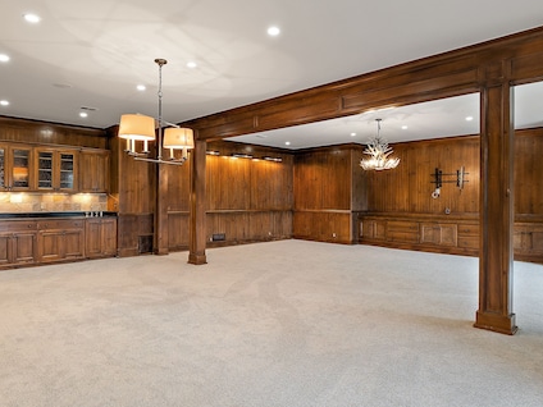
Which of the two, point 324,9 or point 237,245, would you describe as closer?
point 324,9

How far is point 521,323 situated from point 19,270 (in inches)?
290

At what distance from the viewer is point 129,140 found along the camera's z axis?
4637 millimetres

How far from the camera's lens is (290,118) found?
5.74 meters

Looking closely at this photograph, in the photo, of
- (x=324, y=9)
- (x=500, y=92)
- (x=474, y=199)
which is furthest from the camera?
(x=474, y=199)

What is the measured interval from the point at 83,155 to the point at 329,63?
593 cm

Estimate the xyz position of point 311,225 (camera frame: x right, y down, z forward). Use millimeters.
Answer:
(1205, 680, 11655)

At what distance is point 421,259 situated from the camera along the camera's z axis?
8315 millimetres

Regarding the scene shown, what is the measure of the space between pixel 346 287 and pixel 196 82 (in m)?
3.49

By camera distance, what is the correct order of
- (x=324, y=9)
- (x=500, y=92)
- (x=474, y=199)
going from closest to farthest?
(x=324, y=9), (x=500, y=92), (x=474, y=199)

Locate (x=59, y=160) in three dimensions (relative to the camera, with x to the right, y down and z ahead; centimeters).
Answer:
(-426, -86, 773)

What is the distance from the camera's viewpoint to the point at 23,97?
5.84 m

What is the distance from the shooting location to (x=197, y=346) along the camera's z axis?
334 centimetres

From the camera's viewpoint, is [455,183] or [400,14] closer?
[400,14]

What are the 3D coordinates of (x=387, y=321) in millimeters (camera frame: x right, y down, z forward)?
(1206, 1238, 4049)

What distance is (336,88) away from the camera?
5.04 metres

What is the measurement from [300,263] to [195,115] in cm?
345

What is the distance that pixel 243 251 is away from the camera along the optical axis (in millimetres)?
9141

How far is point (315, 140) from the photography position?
1003 cm

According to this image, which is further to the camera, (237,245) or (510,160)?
(237,245)

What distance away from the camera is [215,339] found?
137 inches

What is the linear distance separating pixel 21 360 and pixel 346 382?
99.1 inches

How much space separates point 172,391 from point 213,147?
26.0 ft
